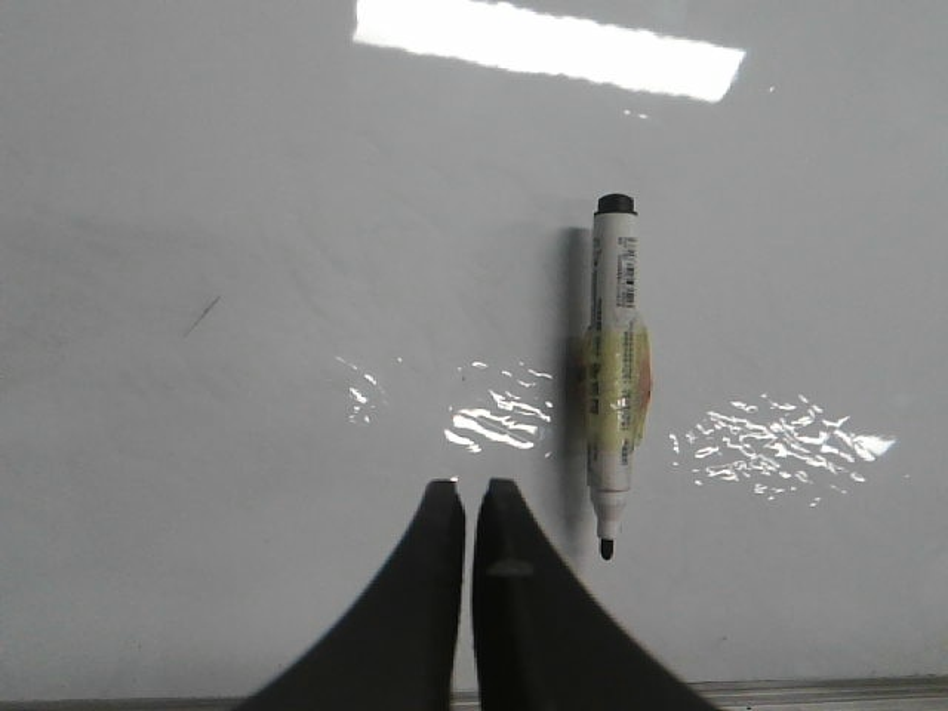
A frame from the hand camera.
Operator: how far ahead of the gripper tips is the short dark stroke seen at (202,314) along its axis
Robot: Roughly 5.5 in
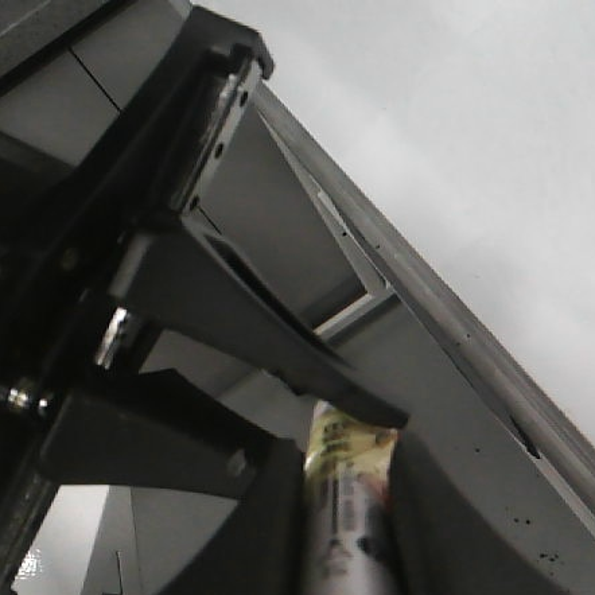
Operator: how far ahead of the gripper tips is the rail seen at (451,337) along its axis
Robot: Roughly 7.8 in
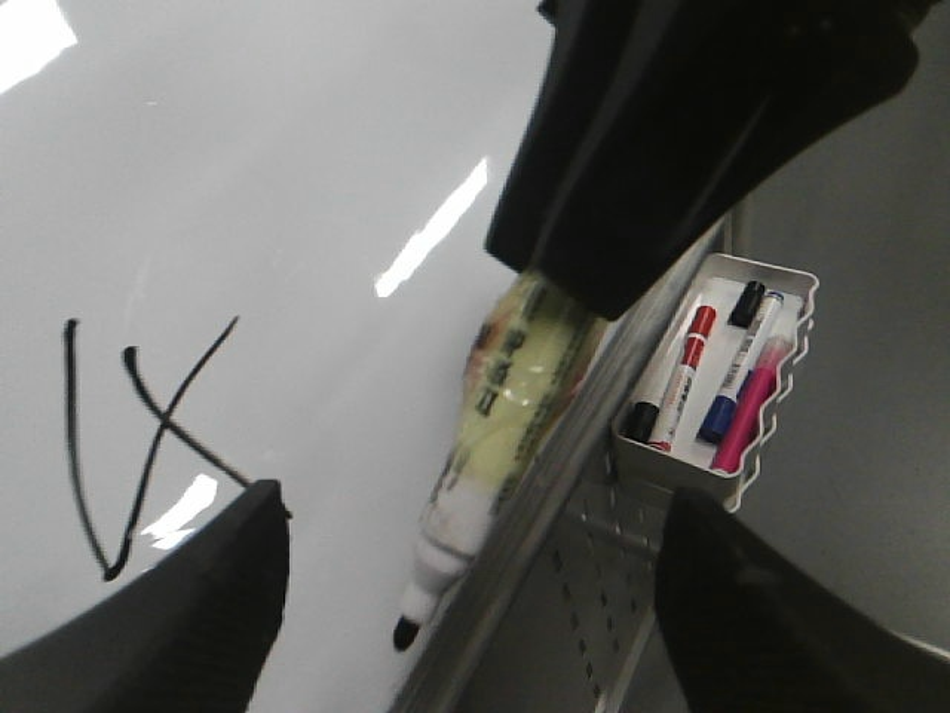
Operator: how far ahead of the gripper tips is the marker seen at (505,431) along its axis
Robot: Roughly 1.6 in
